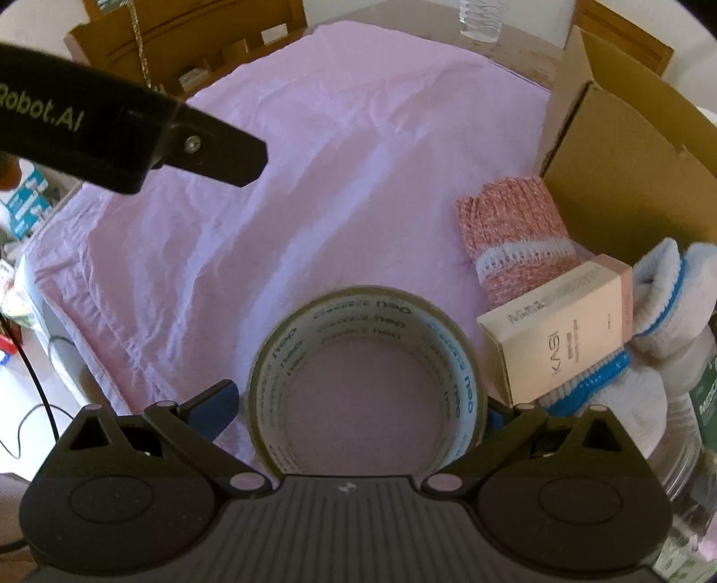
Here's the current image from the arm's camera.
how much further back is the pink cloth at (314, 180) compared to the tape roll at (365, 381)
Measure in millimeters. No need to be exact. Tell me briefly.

by 53 mm

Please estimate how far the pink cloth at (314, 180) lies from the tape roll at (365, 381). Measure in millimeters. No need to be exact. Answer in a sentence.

That's roughly 132 mm.

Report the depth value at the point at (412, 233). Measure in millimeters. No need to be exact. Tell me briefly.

Maybe 188 mm.

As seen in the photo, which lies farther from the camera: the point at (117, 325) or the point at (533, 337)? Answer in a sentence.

The point at (117, 325) is the farther one.

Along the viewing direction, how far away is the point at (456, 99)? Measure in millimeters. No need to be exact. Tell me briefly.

253 mm from the camera.

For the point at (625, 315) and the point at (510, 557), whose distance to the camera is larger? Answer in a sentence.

The point at (625, 315) lies farther out.

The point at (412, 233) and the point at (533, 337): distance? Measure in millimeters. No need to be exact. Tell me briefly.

Close to 97 mm.

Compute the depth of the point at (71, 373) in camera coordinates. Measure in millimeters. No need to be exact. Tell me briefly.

Depth: 156 mm.

